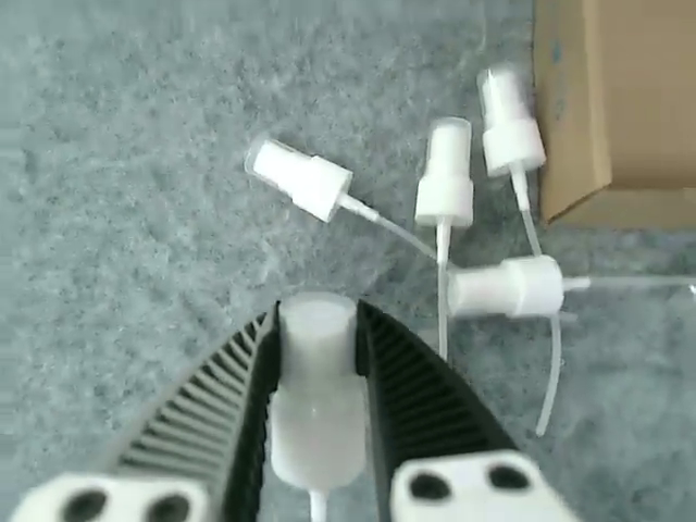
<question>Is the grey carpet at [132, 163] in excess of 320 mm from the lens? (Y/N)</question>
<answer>N</answer>
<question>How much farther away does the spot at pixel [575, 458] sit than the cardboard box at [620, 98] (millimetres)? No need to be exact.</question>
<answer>approximately 30 mm</answer>
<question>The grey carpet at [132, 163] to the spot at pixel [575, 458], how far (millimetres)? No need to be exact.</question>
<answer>approximately 231 mm</answer>
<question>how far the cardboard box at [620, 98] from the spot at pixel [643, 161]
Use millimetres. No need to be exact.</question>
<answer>approximately 23 mm</answer>
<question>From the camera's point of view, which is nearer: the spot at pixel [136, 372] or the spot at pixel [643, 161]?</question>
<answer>the spot at pixel [643, 161]</answer>
